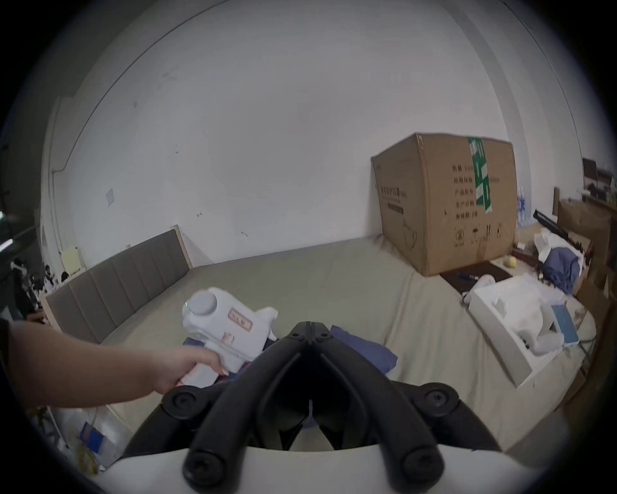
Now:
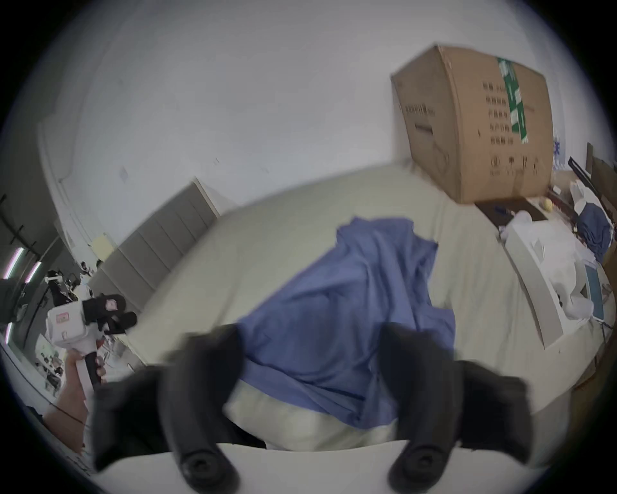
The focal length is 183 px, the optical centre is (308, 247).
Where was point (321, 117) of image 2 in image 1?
[303, 190]
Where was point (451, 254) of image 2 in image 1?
[415, 324]
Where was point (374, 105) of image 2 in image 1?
[352, 183]
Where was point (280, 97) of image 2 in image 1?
[269, 165]
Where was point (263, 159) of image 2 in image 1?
[243, 221]
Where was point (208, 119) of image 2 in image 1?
[200, 170]
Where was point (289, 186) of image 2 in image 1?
[264, 252]
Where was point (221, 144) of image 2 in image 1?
[207, 198]
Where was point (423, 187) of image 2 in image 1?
[391, 262]
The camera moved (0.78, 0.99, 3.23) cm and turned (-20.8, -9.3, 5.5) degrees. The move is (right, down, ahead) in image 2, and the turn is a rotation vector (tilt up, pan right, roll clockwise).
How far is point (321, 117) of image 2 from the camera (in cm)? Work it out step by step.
Match in image 1: (303, 190)
Lens distortion: too large to triangulate
Estimated depth ≈ 88.8 cm
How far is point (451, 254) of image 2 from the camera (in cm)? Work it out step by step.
Match in image 1: (415, 324)
Lens distortion: too large to triangulate
Estimated depth ≈ 36.5 cm
